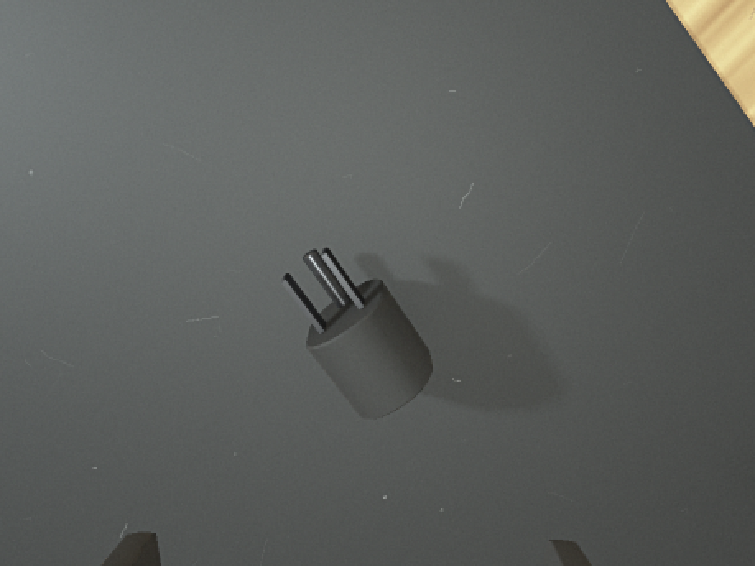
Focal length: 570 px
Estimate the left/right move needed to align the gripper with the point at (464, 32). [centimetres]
2.6 to the right
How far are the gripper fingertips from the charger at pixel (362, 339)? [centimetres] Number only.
6.3
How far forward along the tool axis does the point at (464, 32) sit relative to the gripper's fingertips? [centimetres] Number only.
9.6
